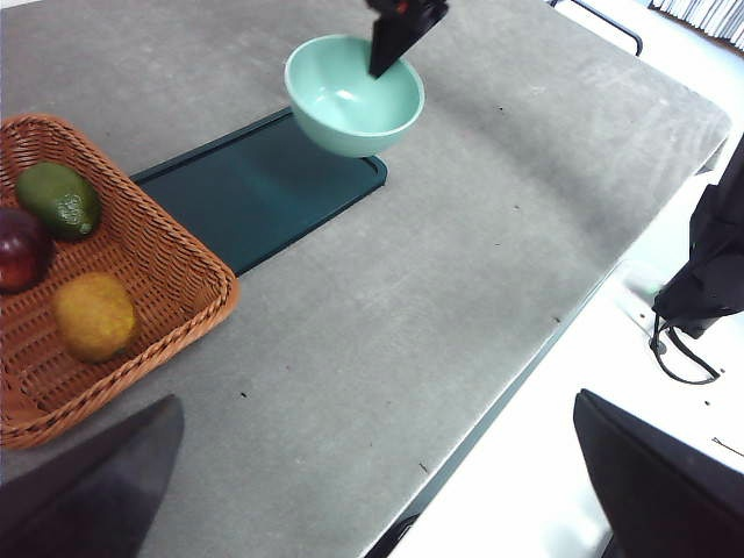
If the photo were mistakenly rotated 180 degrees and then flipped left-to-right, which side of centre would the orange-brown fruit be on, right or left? left
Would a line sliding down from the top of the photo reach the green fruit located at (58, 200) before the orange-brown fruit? yes
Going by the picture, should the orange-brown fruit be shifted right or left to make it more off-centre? left
